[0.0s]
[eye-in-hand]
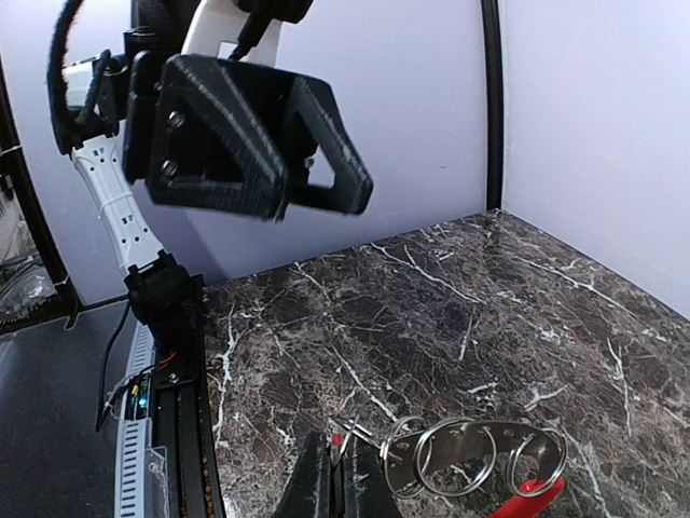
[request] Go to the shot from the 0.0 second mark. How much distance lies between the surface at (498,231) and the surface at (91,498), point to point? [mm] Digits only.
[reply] 834
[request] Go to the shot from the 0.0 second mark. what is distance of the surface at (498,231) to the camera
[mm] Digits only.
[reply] 738
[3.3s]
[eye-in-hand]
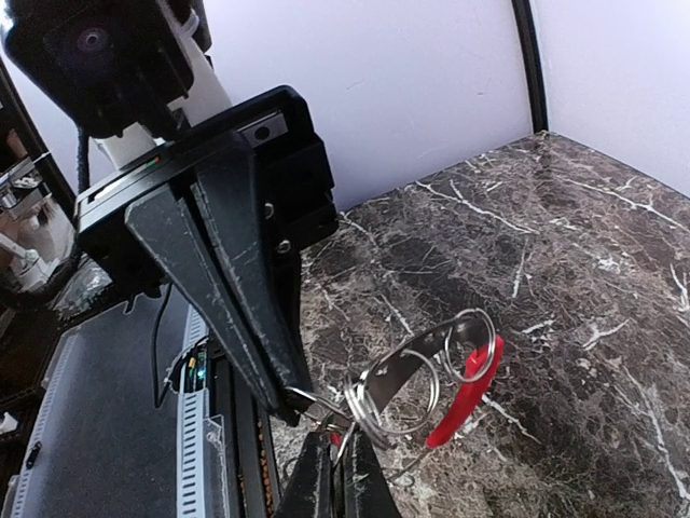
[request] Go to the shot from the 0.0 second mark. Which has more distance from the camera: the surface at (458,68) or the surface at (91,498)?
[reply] surface at (458,68)
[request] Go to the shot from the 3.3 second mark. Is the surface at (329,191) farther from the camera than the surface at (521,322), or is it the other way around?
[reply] surface at (521,322)
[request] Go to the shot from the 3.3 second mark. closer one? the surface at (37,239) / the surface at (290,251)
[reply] surface at (290,251)
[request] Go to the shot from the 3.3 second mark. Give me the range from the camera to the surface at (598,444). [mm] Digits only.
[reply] 239
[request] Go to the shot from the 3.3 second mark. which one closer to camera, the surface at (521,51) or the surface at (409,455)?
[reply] surface at (409,455)
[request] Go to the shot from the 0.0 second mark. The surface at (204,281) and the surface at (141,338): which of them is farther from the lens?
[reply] surface at (204,281)
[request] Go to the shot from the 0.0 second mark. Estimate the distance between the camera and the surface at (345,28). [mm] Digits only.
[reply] 605
